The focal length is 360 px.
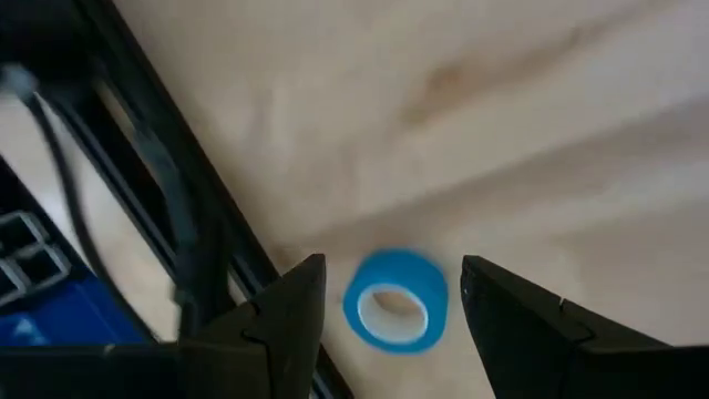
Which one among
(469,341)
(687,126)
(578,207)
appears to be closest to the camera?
(687,126)

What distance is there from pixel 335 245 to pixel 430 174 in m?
0.08

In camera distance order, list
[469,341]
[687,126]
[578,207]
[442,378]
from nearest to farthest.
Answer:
[687,126] → [578,207] → [469,341] → [442,378]

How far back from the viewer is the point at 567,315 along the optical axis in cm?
6.8

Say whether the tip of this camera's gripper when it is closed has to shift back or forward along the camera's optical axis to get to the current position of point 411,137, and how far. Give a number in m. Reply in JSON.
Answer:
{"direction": "forward", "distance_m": 0.090}

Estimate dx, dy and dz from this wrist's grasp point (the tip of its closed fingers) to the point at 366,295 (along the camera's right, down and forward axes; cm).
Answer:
(-0.4, 4.0, 12.1)

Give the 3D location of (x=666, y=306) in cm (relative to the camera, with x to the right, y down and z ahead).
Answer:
(16.5, 5.5, 19.0)

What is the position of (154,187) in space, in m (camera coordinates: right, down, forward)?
(-0.152, -0.012, 0.268)

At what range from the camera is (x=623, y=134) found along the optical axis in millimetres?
165

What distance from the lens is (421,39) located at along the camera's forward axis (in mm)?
178

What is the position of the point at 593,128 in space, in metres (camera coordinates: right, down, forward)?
(0.112, -0.036, 0.168)

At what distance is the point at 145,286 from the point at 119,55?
21.1cm

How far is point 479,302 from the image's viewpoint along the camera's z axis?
0.09m

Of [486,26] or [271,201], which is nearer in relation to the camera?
[486,26]

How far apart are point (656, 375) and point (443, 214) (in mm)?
168

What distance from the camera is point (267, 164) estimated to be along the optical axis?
23.7cm

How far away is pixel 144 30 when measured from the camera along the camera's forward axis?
8.83 inches

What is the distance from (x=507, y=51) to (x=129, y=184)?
0.883 feet

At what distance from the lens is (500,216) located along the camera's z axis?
200 mm

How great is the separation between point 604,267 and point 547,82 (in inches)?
4.13

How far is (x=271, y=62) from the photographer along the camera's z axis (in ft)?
0.68

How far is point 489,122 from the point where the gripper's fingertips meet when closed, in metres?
0.11

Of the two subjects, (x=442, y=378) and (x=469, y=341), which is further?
(x=442, y=378)

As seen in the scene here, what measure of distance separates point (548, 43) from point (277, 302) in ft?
0.54

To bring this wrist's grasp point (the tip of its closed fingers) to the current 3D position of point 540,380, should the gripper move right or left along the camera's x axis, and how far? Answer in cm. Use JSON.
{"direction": "right", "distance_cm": 2.4}

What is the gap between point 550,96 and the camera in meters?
0.17

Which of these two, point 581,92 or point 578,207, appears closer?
point 581,92
